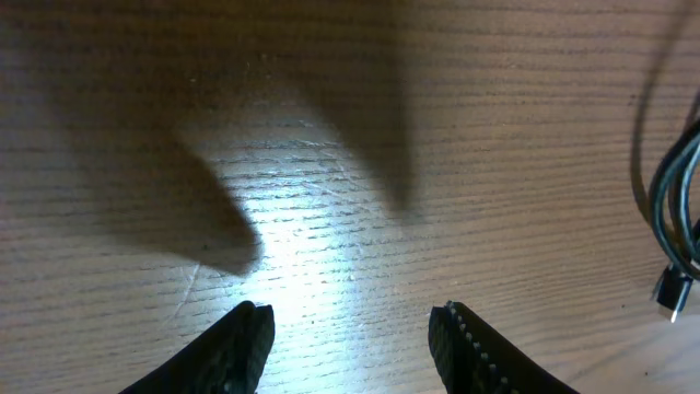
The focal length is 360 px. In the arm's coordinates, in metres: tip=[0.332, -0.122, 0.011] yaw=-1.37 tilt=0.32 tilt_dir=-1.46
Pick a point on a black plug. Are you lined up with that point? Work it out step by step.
Black plug: pixel (674, 285)
Going straight down, the gripper lands at: (327, 271)
Gap right in the picture ≈ 0.181 m
Gap up in the picture ≈ -0.050 m
Picture right, in the arm's axes = (cos(yaw), sin(yaw)) = (cos(-1.37), sin(-1.37)) = (0.199, -0.980)
Picture up, in the arm's axes = (-sin(yaw), cos(yaw)) = (0.980, 0.199)
Move = gap right × picture right + gap up × picture up = 0.181 × (0.199, -0.980) + (-0.050) × (0.980, 0.199) = (-0.013, -0.187) m
Goal = tip + move = (0.332, -0.122) + (-0.013, -0.187) = (0.319, -0.309) m
Distance to move = √((-0.013)² + (-0.187)²) = 0.187 m
Lined up (within 0.02 m)? 0.187 ≥ 0.02, so no
